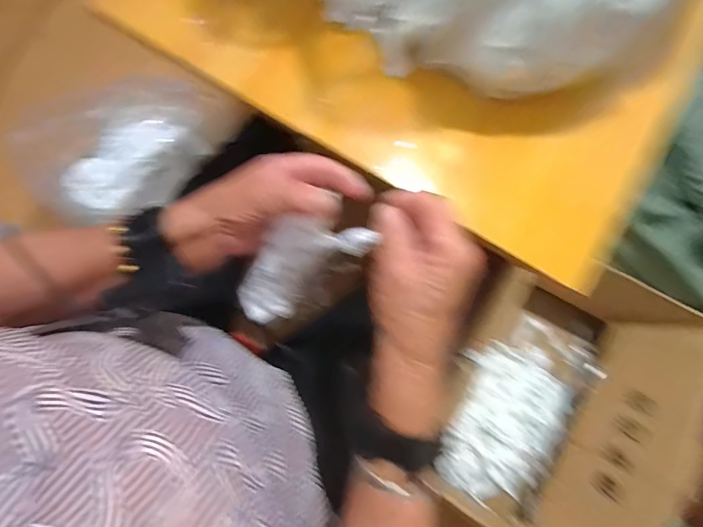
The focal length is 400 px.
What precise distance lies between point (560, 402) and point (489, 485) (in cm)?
20.8

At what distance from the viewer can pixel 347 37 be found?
1.417 ft

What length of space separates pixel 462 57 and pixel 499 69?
3.5cm

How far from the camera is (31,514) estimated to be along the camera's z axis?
0.17m

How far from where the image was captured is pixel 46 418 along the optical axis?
0.669ft

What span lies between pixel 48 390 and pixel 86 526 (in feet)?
0.28

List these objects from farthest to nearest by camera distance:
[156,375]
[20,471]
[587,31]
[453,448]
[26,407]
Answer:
[453,448]
[587,31]
[156,375]
[26,407]
[20,471]

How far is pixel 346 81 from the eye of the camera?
0.42 m

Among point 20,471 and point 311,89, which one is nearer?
point 20,471

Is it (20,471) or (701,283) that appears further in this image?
(701,283)

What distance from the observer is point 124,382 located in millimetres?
255

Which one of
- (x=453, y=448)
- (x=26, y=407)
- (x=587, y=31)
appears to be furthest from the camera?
(x=453, y=448)

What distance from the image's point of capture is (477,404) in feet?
2.57

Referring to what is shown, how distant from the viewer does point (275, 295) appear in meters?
0.36

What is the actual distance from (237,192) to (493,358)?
0.69 m

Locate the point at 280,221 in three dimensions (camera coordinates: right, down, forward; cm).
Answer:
(-5.8, -3.3, 31.5)

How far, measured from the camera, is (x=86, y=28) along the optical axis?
0.89m

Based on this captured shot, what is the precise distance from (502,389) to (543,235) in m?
0.45

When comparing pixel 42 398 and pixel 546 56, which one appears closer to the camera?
pixel 42 398

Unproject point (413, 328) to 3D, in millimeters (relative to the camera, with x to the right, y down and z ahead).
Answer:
(38, 42, 267)

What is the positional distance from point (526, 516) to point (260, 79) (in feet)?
2.60

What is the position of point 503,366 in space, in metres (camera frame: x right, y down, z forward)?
(0.295, 0.204, 0.834)

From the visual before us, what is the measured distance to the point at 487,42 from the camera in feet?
1.19
